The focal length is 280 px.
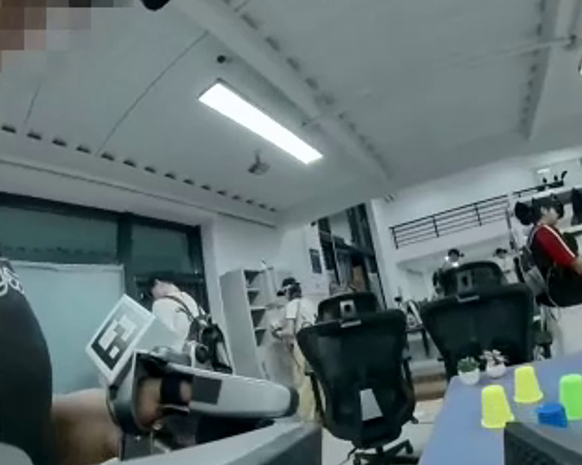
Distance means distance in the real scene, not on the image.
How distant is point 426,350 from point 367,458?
2485 millimetres

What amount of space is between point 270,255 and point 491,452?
13.696 feet

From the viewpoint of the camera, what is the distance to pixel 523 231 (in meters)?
2.080

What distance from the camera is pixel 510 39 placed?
1.595 m

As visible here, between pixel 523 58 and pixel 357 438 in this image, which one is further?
pixel 523 58

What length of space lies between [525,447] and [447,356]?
4.354 ft

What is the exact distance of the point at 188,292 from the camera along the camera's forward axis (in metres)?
3.528

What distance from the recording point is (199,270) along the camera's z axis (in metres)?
3.728

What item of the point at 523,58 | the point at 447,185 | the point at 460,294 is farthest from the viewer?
the point at 447,185

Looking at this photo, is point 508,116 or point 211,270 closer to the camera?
point 508,116

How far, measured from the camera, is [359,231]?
548.6cm

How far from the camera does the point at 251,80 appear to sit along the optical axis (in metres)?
2.207

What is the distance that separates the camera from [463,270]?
1.003 metres

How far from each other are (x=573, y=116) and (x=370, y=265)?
4222 millimetres

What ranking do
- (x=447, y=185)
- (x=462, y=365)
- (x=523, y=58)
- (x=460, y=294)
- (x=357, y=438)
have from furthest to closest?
(x=447, y=185), (x=523, y=58), (x=357, y=438), (x=460, y=294), (x=462, y=365)

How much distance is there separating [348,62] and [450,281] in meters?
1.834

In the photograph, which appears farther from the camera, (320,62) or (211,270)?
(211,270)

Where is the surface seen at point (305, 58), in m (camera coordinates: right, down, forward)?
(0.029, -1.268, 2.035)

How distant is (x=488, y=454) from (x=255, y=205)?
13.905ft

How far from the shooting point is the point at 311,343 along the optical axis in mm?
1253

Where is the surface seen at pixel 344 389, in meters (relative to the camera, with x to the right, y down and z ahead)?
(0.219, 0.763, 1.234)

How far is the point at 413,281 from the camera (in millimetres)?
5047

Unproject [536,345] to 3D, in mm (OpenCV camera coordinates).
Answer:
(1135, 516, 905)
